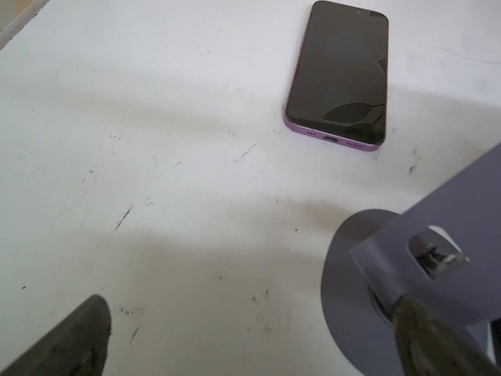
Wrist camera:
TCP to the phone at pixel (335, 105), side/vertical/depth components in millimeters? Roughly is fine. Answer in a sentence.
I can touch the phone at pixel (335, 105) with my fingertips by moving 59 millimeters right, 20 millimeters up and 134 millimeters forward.

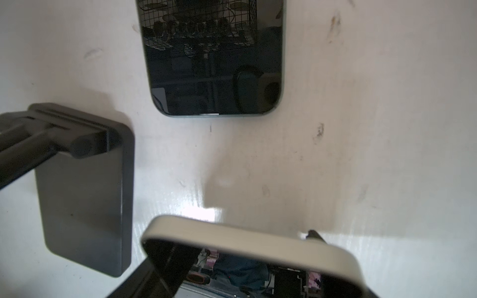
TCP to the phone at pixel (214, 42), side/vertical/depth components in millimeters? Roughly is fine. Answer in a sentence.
I can touch the phone at pixel (214, 42) with my fingertips by moving 15 millimeters left, 93 millimeters up and 32 millimeters forward.

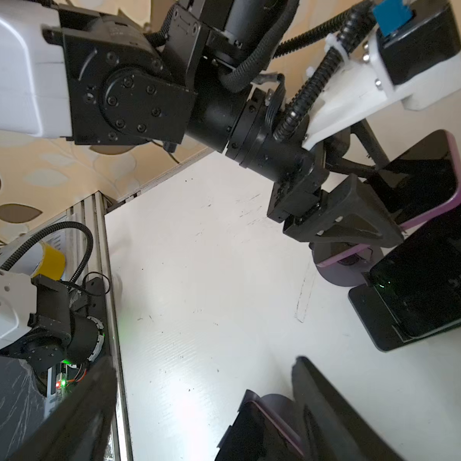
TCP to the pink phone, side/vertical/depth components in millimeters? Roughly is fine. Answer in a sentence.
I can touch the pink phone with my fingertips by moving 171 millimeters right, 22 millimeters up and 132 millimeters forward.

